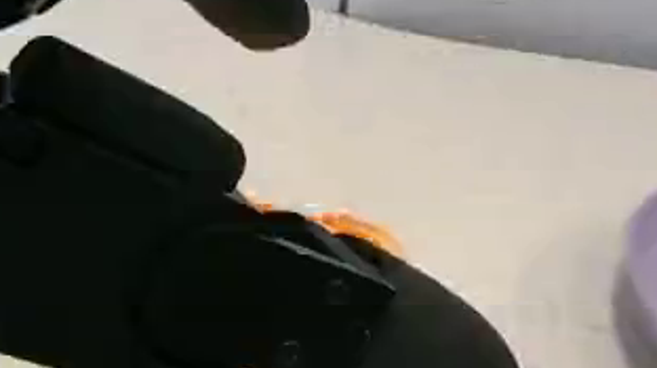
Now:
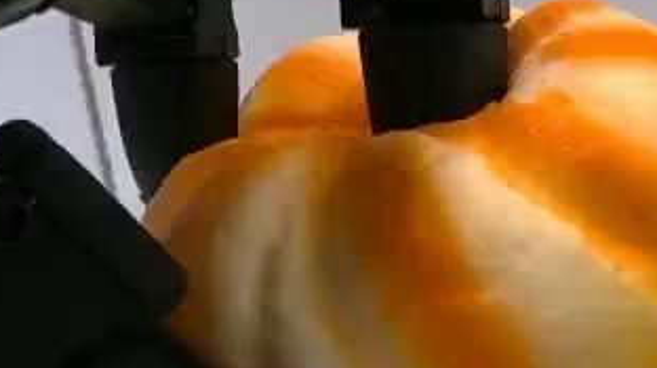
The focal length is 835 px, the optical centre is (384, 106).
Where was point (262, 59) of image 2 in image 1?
out of view
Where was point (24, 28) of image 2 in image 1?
out of view
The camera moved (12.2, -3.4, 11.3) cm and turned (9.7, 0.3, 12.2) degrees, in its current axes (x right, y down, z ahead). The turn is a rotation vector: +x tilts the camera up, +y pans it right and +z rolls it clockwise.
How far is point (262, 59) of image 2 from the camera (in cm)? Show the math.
Same point in image 1: out of view, so can't triangulate
Depth ≈ 44.4 cm
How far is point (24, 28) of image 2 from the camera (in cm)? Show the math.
Same point in image 1: out of view, so can't triangulate
Depth ≈ 44.6 cm
